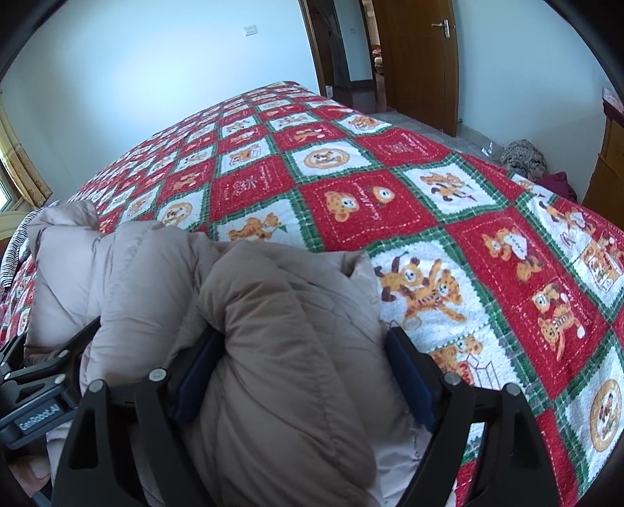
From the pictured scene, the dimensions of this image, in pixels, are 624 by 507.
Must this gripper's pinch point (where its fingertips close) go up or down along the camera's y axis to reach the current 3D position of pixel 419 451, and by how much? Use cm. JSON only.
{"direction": "down", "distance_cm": 3.8}

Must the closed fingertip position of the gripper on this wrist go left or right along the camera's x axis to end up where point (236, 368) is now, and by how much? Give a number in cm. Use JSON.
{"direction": "left", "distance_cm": 2.5}

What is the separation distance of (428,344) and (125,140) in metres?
2.30

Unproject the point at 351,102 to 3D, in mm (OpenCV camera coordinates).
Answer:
(630, -2220, 2632)

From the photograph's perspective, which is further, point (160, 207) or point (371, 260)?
point (160, 207)

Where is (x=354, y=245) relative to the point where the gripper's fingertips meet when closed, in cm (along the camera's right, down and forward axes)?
(3.4, -5.2, 3.9)

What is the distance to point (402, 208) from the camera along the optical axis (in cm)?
18.3

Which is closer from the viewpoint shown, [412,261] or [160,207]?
[412,261]

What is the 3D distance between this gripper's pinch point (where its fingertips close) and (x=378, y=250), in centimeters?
7.6

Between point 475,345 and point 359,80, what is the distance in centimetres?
413.0

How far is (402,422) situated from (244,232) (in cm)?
18.3

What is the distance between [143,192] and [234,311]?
0.40m

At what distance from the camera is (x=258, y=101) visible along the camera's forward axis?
571 mm

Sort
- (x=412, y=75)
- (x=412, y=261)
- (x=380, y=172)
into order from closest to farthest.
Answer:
(x=412, y=261)
(x=380, y=172)
(x=412, y=75)

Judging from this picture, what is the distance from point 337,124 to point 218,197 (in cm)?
22.2

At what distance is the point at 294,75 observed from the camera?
151.0 cm

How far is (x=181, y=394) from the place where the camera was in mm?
60

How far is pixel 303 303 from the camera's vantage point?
0.09 metres

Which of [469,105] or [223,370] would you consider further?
[469,105]

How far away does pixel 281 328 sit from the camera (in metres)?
0.08

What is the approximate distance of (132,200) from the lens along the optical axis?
1.123 ft

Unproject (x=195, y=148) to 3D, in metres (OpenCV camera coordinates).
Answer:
(-0.231, -0.250, 0.423)

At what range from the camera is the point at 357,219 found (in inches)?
7.16

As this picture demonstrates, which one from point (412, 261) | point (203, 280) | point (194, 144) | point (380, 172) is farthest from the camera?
point (194, 144)

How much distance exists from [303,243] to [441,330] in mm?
114

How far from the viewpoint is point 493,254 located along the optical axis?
0.14 meters

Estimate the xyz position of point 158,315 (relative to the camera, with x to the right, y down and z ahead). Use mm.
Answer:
(-64, 21, 89)
